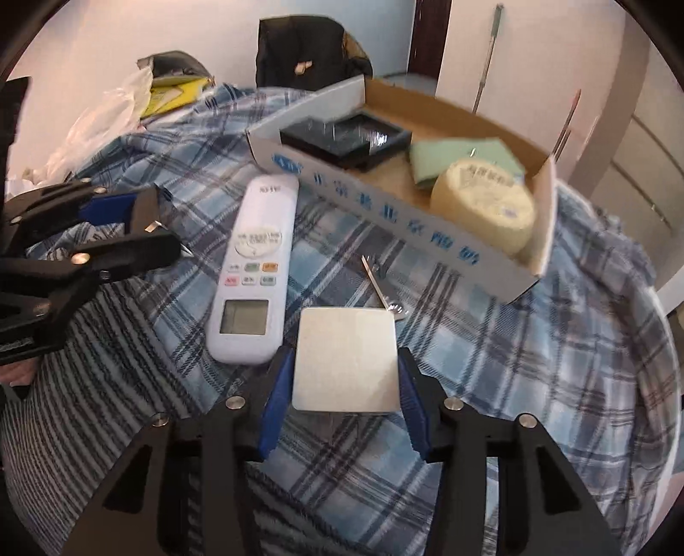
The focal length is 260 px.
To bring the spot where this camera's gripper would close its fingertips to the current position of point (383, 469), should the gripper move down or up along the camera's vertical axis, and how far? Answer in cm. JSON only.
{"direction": "down", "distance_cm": 5.0}

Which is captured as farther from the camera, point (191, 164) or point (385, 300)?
point (191, 164)

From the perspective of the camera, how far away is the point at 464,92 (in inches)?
41.60

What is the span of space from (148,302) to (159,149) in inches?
7.75

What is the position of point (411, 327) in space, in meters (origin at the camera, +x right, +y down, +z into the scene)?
(0.039, 0.023, 0.141)

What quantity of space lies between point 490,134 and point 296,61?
4.355 feet

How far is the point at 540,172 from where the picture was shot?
196 mm

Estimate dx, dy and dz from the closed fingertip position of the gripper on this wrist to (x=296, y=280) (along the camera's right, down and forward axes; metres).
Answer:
(-0.028, -0.040, 0.026)

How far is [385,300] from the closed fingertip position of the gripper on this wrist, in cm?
4.3

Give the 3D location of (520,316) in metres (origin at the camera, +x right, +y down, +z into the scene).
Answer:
(0.118, 0.020, 0.143)

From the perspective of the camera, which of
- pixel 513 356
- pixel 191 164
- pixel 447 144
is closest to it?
pixel 513 356

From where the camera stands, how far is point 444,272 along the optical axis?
16.1cm

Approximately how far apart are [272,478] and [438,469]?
80 millimetres

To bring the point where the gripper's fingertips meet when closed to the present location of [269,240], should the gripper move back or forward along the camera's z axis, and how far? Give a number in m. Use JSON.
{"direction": "forward", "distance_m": 0.021}

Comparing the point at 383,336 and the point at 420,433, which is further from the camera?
the point at 383,336

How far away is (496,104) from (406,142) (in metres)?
1.40

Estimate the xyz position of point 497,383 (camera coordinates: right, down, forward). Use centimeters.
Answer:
(8.9, 5.5, 12.2)

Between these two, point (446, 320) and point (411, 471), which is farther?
point (446, 320)

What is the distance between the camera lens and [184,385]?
11.0 centimetres

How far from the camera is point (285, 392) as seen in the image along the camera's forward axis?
98mm

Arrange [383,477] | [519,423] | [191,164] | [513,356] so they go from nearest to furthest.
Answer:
[519,423]
[383,477]
[513,356]
[191,164]

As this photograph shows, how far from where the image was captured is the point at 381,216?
0.17 meters

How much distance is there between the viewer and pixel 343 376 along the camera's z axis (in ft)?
0.35

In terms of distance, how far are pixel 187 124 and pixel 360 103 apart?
0.22 meters

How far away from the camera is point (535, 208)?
130 millimetres

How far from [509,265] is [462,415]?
0.314 ft

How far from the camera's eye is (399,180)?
0.666 feet
